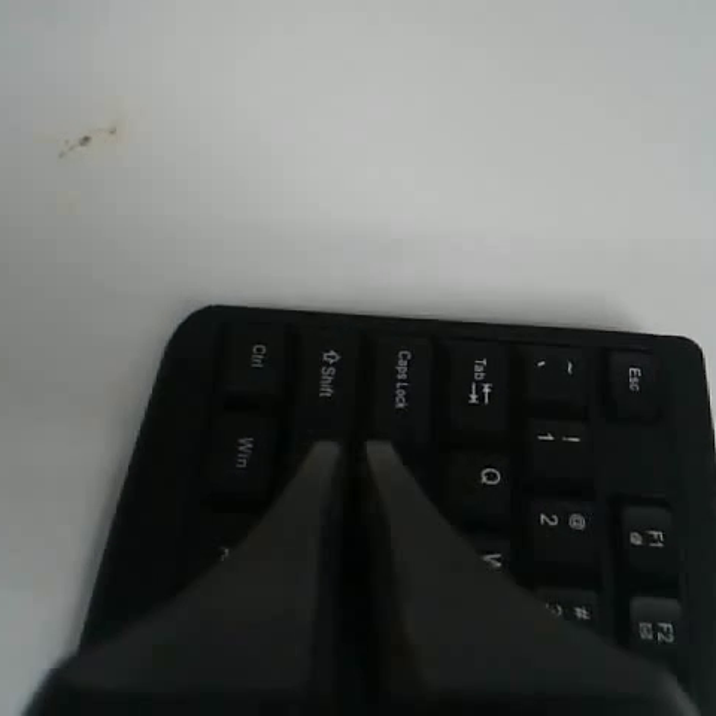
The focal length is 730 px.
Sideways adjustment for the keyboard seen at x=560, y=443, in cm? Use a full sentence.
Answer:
The arm's lateral step to align the jaws with the keyboard seen at x=560, y=443 is 5cm to the right.
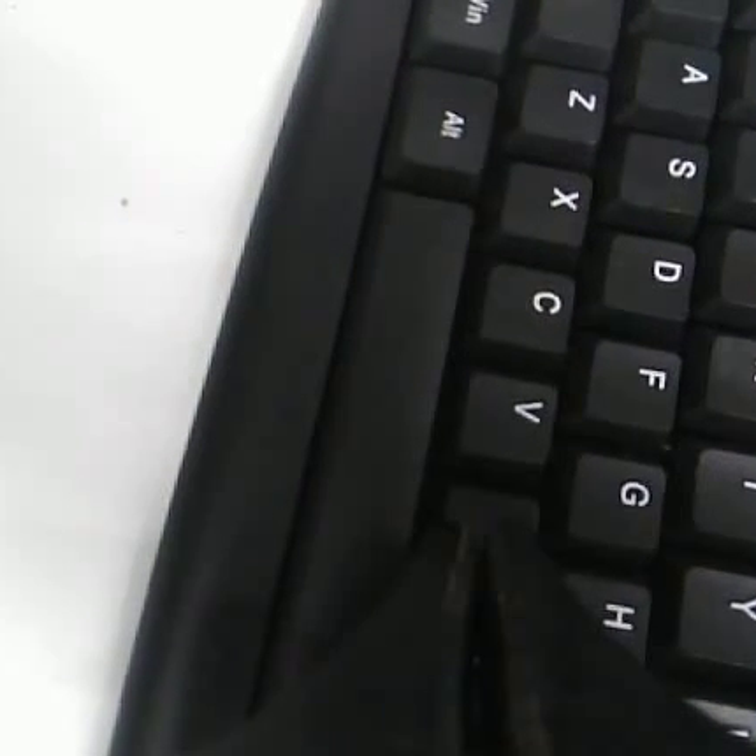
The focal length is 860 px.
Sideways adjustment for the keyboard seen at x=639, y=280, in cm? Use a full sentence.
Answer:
The arm's lateral step to align the jaws with the keyboard seen at x=639, y=280 is 3cm to the right.
